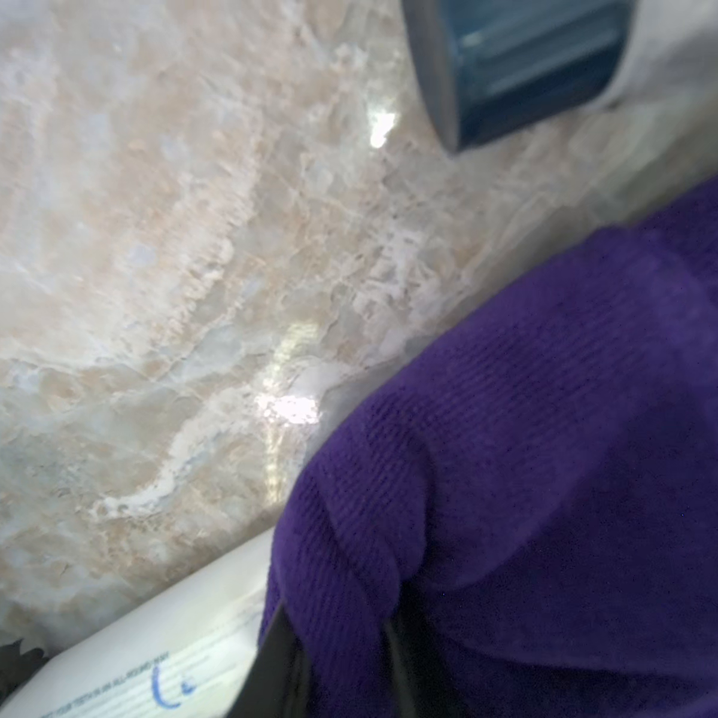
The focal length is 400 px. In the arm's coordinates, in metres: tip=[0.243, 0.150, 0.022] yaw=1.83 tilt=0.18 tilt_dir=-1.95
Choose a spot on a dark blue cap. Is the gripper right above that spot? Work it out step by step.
Dark blue cap: at (512, 76)
Going straight down, the gripper lands at: (370, 541)
Offset right in the image: about 0.019 m
Offset up in the image: about 0.093 m
Image right, in the arm's axes = (cos(yaw), sin(yaw)) = (cos(1.83), sin(1.83)) = (-0.256, 0.967)
Image up, in the arm's axes = (-sin(yaw), cos(yaw)) = (-0.967, -0.256)
Move = offset right * image right + offset up * image up = 0.019 * (-0.256, 0.967) + 0.093 * (-0.967, -0.256) = (-0.095, -0.005) m
New position = tip + move = (0.243, 0.150) + (-0.095, -0.005) = (0.148, 0.145) m
Length of the move = sqrt((-0.095)^2 + (-0.005)^2) = 0.095 m
Lined up (within 0.02 m)? 0.095 >= 0.02, so no
